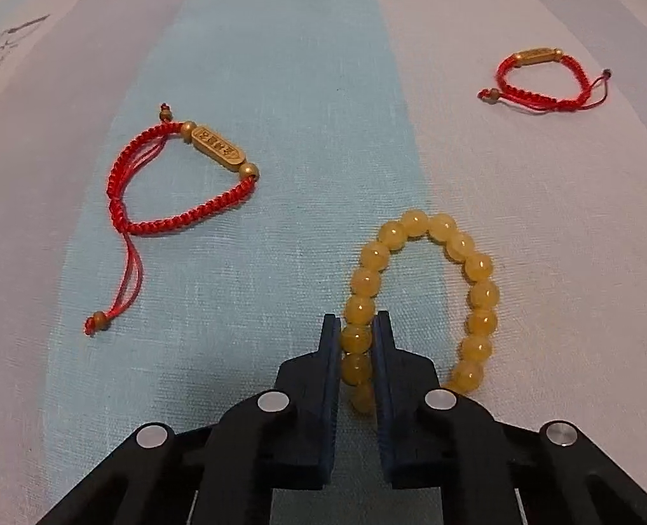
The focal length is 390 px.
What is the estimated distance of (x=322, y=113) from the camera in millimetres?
166

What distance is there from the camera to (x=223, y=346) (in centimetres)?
12.1

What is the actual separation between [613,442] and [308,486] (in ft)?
0.351

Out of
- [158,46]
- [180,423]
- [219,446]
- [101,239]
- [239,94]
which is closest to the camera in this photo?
[219,446]

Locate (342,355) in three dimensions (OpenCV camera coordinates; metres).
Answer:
(0.005, 0.028, 0.117)

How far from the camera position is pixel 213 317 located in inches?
4.92

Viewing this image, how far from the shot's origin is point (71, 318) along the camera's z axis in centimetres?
12.5

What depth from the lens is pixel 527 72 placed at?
0.180 m

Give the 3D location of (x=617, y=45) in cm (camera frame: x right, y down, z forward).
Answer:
(23.0, -17.0, 20.7)

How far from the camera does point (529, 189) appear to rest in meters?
0.143

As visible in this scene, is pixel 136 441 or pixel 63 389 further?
pixel 63 389

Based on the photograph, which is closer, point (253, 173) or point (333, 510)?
point (333, 510)

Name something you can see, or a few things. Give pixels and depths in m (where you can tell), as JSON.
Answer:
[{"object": "striped bedsheet", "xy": [294, 42], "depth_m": 0.196}, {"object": "yellow bead bracelet", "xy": [475, 289]}]

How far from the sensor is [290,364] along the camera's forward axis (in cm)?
9.8

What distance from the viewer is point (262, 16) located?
21.5 centimetres

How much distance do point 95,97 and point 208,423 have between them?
7.41 inches

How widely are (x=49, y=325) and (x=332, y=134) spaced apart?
141mm

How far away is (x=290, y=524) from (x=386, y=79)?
190mm
